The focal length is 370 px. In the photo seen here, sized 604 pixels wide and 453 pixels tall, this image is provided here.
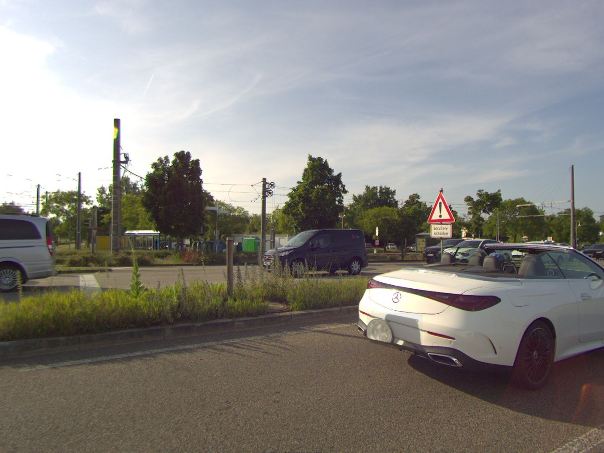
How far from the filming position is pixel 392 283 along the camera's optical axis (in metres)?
3.39

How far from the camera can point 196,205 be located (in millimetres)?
28666

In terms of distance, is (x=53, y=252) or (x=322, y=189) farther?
(x=322, y=189)

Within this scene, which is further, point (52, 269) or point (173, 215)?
point (173, 215)

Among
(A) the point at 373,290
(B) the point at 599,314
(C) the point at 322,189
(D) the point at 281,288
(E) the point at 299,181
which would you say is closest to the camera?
(A) the point at 373,290

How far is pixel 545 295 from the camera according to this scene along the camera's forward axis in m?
3.88

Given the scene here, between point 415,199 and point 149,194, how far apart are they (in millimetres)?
24964

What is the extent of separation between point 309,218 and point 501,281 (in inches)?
939

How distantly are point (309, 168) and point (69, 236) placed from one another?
72.5 ft

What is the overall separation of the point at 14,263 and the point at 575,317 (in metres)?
11.6

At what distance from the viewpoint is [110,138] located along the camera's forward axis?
2782 centimetres

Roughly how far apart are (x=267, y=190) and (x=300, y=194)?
826cm

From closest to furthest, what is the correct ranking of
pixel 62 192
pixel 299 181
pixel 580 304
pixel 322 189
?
pixel 580 304 < pixel 322 189 < pixel 299 181 < pixel 62 192

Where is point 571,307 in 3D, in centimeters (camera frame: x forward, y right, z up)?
(412, 295, -85)

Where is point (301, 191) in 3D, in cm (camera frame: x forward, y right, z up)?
(2569, -8, 234)

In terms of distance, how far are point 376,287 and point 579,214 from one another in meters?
92.4

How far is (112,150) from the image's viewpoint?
2791 cm

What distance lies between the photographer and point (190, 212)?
92.8 feet

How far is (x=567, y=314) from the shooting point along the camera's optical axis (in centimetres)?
406

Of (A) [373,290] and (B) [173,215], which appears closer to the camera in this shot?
(A) [373,290]

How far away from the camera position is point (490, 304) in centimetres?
335

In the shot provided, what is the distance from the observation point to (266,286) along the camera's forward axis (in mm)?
6973

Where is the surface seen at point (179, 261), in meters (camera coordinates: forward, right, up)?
(23.34, -7.72, -2.11)
